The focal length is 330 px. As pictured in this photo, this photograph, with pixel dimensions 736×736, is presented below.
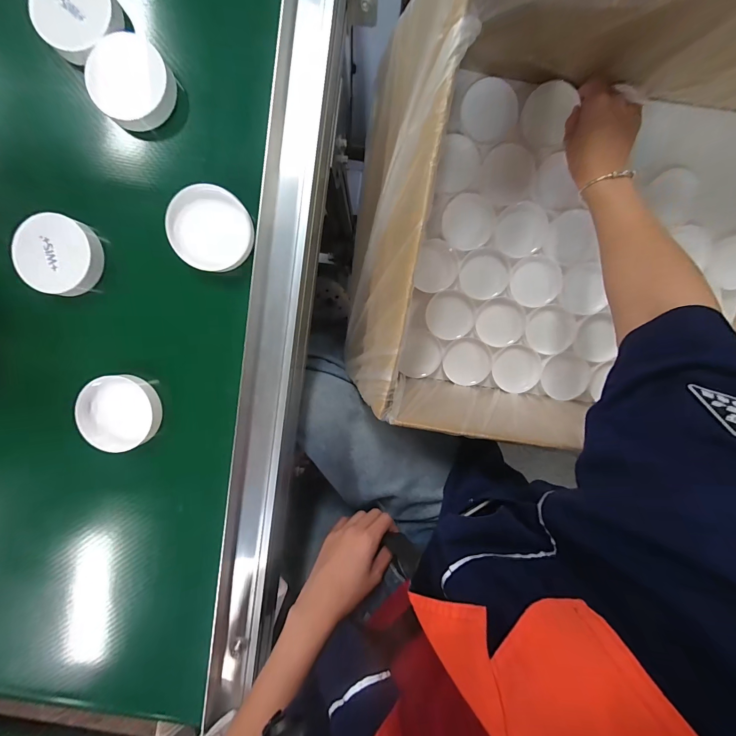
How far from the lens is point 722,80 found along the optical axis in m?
0.400

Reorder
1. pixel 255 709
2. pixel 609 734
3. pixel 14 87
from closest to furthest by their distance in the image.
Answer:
pixel 609 734, pixel 255 709, pixel 14 87

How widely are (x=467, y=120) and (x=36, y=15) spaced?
1.565ft

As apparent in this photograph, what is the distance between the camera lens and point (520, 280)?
0.506 meters

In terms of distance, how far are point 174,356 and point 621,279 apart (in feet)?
2.432

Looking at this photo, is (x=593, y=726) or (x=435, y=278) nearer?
(x=593, y=726)

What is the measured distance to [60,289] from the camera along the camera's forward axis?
1.095ft

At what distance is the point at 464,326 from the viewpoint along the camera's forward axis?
522 mm

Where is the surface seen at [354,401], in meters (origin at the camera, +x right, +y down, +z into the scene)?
(-0.018, 0.045, 0.438)

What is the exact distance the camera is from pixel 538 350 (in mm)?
525

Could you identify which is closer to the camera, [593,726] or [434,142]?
[593,726]

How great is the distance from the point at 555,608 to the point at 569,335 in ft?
1.471

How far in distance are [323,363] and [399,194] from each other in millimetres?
231

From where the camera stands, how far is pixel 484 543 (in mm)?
276

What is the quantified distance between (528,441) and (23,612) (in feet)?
2.790

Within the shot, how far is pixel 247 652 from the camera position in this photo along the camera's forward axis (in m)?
0.364

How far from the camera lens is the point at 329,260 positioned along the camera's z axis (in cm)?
99.1

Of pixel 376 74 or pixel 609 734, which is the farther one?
pixel 376 74

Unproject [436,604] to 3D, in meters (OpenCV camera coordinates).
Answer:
(0.049, 0.169, 0.235)

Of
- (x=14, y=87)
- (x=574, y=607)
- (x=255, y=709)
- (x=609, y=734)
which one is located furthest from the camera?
(x=14, y=87)

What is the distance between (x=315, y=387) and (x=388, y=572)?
0.826ft

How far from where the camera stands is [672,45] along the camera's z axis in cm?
36.4

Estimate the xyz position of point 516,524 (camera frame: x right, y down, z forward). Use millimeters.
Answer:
(123, 131, 275)
